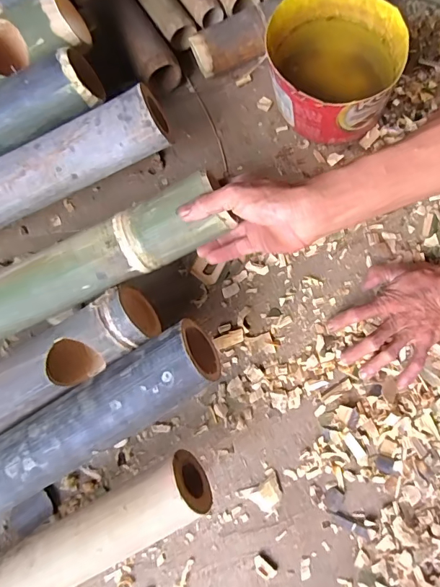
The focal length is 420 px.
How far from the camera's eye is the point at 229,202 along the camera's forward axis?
361mm

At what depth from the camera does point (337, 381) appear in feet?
1.557

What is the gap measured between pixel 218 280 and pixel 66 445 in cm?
22.4

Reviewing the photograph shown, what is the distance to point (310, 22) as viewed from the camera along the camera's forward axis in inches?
18.80

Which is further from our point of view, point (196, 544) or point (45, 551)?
point (196, 544)

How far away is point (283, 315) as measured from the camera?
0.497 metres

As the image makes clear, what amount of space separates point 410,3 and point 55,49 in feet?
1.440

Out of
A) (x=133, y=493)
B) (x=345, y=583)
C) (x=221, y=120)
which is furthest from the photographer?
(x=221, y=120)

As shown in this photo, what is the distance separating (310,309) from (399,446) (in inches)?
7.17

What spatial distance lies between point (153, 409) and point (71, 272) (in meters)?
0.152

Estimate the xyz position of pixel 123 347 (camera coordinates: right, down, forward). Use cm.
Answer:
(-8.3, 5.0, 42.4)

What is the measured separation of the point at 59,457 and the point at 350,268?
35.3 centimetres

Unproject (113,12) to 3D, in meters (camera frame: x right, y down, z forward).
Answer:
(-0.121, -0.343, 0.519)

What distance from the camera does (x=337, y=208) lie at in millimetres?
331

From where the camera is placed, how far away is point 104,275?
431 mm

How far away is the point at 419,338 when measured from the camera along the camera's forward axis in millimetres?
438

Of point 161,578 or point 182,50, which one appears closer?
point 161,578

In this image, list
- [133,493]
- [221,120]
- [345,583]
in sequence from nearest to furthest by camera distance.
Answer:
[133,493], [345,583], [221,120]

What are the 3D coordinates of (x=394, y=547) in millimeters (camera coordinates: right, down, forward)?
(192, 271, 438)

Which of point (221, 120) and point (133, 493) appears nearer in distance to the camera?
point (133, 493)

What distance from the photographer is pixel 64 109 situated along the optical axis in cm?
44.4

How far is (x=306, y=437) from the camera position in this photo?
0.473m

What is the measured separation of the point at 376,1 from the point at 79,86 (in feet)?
1.075
